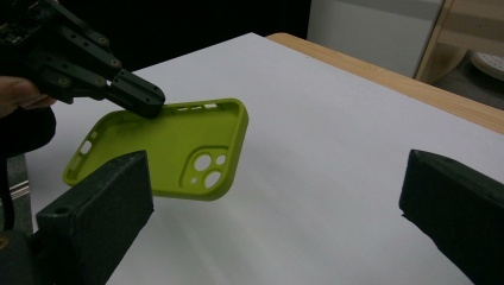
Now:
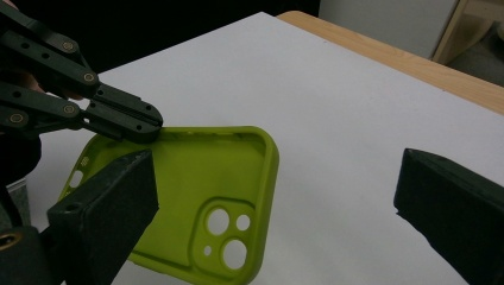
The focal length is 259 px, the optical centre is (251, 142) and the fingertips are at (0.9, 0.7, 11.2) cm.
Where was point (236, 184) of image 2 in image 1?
[217, 136]
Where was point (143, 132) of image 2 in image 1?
[150, 103]
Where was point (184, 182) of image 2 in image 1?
[176, 140]
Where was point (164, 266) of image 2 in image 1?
[160, 191]
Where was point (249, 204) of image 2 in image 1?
[225, 148]
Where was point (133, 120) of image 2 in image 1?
[144, 95]
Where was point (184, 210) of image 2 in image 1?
[175, 160]
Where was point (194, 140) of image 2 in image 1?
[187, 113]
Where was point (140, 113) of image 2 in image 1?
[149, 91]
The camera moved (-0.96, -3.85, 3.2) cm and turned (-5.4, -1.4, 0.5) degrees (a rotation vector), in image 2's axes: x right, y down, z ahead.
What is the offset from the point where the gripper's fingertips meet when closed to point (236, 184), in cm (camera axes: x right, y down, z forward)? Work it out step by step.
In image 1: (217, 136)
Lens distortion: small
Corrected for the turn = (217, 136) rotated by (5.4, 1.4, -0.5) degrees = (223, 112)
Shift in y = 112 − 184 = -72 px
Pixels from centre = 112 − 142 = -30 px
Depth = (focal length × move down − pixels from centre × move ahead) ÷ shift = (259 × (-3.85) − (-30) × 3.2) ÷ (-72) = (-997.15 − (-96)) ÷ (-72) = -901.15 ÷ (-72) = 12.5 cm
Right of the camera = (x − centre x) × depth ÷ focal length = (236 − 251) × 12.5 ÷ 259 = -0.7 cm
Down from the camera = (y − centre y) × depth ÷ focal length = (184 − 142) × 12.5 ÷ 259 = 2.0 cm
Offset = (right, down, depth) − fingertips = (-0.7, 2.0, 12.5) − (0.9, 0.7, 11.2) = (-1.6, 1.3, 1.3) cm
If I closed now, would that point be between the fingertips? maybe
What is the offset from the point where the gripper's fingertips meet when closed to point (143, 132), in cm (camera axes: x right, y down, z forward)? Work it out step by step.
In image 1: (150, 103)
Lens distortion: small
Corrected for the turn = (150, 103) rotated by (5.4, 1.4, -0.5) degrees = (155, 79)
Shift in y = 79 − 132 = -53 px
Pixels from centre = 79 − 142 = -63 px
Depth = (focal length × move down − pixels from centre × move ahead) ÷ shift = (259 × (-3.85) − (-63) × 3.2) ÷ (-53) = (-997.15 − (-201.6)) ÷ (-53) = -795.55 ÷ (-53) = 15.0 cm
Right of the camera = (x − centre x) × depth ÷ focal length = (143 − 251) × 15.0 ÷ 259 = -6.3 cm
Down from the camera = (y − centre y) × depth ÷ focal length = (132 − 142) × 15.0 ÷ 259 = -0.6 cm
Offset = (right, down, depth) − fingertips = (-6.3, -0.6, 15.0) − (0.9, 0.7, 11.2) = (-7.2, -1.3, 3.8) cm
If I closed now, would that point be between the fingertips? no
